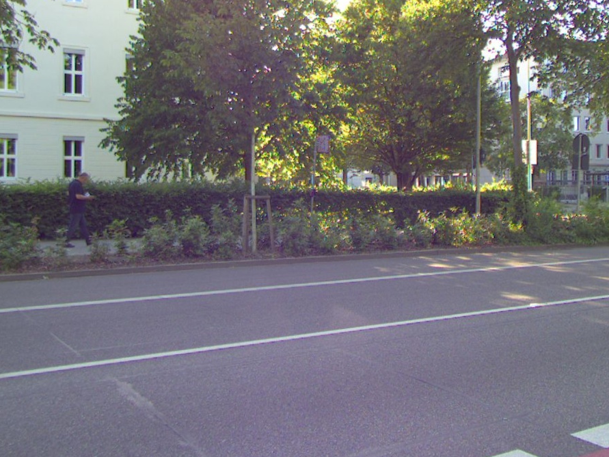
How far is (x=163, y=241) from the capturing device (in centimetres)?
1349

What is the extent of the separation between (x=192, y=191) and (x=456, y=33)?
8.83m

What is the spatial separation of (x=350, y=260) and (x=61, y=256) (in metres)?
5.47

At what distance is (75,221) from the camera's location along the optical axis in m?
16.1

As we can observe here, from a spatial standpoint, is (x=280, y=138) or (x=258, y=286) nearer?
(x=258, y=286)

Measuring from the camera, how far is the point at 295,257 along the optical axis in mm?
14154

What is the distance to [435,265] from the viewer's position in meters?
12.7

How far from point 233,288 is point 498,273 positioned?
445cm

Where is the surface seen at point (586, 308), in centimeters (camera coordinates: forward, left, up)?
(798, -327, -88)

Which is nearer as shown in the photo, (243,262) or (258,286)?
(258,286)

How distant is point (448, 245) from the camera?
16.8 meters

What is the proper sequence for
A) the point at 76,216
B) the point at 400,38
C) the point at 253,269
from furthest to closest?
1. the point at 400,38
2. the point at 76,216
3. the point at 253,269

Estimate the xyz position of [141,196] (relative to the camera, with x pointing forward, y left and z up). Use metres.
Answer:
(18.97, 4.64, 0.86)

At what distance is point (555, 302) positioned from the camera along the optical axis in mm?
8383

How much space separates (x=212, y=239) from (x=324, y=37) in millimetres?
10905

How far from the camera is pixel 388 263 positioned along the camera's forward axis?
13.3 m

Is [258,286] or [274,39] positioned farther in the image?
[274,39]

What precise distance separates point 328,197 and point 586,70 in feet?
31.2

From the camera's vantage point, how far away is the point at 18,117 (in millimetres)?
30878

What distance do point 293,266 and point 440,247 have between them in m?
5.43

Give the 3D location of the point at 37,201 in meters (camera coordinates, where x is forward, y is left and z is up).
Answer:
(17.44, 6.96, 0.69)

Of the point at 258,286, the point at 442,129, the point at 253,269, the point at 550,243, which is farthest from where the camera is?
the point at 442,129

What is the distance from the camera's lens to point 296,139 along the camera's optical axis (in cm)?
2366
